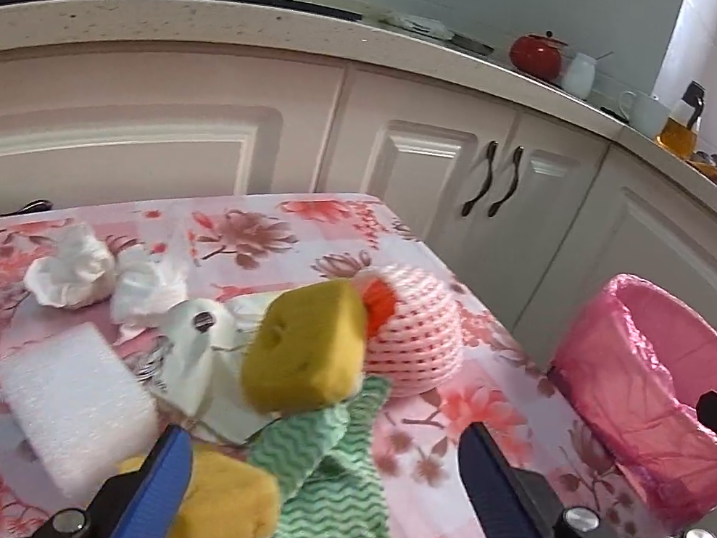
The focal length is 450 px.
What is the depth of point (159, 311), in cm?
27.0
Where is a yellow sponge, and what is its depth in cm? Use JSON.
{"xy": [305, 353], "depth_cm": 20.2}
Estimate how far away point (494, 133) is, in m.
0.577
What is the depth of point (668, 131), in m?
0.710
